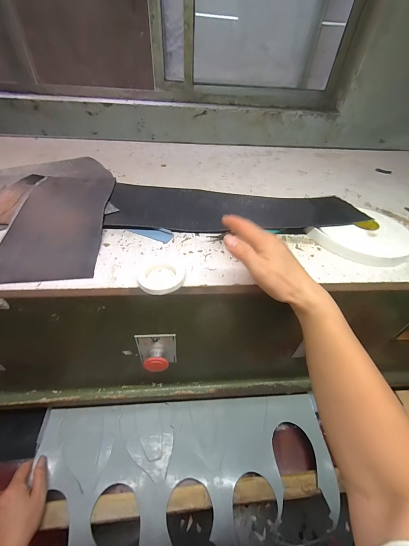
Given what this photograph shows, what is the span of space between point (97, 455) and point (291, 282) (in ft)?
1.558

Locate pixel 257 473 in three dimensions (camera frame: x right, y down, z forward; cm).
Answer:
(9.8, 37.0, 43.4)

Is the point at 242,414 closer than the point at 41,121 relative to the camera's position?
Yes

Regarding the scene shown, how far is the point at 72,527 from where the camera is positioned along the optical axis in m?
0.377

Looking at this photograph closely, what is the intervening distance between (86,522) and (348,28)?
201.0 cm

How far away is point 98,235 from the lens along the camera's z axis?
36.6 centimetres

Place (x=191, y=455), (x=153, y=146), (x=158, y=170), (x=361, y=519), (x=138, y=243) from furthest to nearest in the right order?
(x=153, y=146)
(x=158, y=170)
(x=191, y=455)
(x=138, y=243)
(x=361, y=519)

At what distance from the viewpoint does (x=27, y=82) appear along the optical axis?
4.437 feet

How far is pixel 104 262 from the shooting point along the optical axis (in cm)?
33.1

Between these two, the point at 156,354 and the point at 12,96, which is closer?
the point at 156,354

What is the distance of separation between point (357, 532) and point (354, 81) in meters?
1.762

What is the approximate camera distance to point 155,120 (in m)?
1.382

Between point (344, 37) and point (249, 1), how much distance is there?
1.664 ft

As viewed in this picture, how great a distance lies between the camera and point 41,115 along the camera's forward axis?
134.5 cm

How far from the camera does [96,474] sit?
0.416 meters

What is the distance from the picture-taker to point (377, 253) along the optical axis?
0.348 meters

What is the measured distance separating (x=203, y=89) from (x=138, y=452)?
5.445 ft

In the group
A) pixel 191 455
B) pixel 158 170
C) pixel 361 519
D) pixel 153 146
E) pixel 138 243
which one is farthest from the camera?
pixel 153 146

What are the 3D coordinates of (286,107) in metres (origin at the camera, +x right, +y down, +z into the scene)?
(0.504, -1.017, 1.452)

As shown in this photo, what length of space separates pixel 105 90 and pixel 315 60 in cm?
116.1

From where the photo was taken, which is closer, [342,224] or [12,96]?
[342,224]

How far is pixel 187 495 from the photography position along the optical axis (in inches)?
16.11

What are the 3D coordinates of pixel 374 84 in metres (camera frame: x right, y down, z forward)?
(0.927, -1.022, 1.286)
